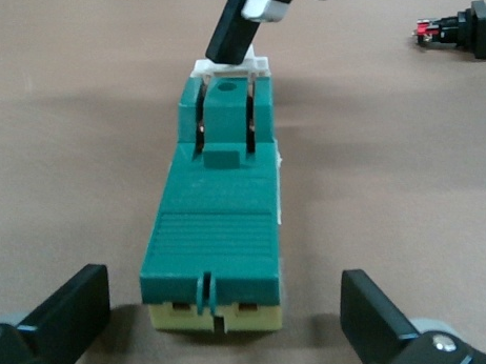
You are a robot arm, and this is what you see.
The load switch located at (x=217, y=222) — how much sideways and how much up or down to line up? Left by 1 millimetre, up by 34 millimetres
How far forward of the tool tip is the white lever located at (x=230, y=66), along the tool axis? 47 millimetres
